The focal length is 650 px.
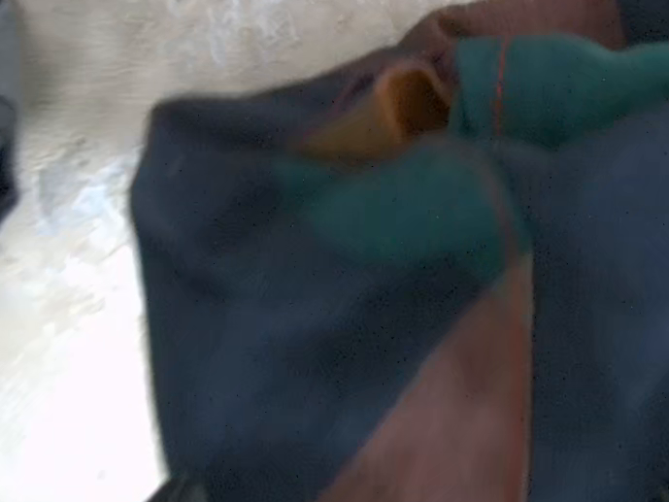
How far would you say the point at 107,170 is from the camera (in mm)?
148

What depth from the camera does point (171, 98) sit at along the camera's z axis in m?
0.142

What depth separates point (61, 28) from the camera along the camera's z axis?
14.0 centimetres

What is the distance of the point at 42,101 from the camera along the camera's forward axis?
144 mm

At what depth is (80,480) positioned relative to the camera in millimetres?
166

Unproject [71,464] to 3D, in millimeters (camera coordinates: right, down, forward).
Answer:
(-58, 43, 166)

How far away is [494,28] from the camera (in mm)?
132

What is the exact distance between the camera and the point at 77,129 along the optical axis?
0.478 feet

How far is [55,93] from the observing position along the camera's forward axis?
144 mm

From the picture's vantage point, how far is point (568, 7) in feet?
0.429
